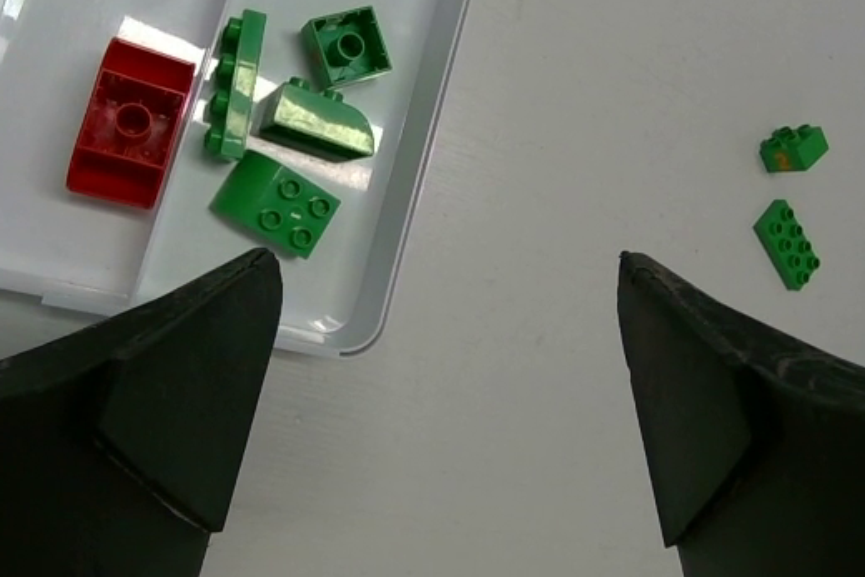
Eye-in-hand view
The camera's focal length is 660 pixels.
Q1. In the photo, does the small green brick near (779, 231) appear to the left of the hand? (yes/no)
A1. no

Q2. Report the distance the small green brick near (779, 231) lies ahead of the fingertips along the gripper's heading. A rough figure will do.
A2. 20 centimeters

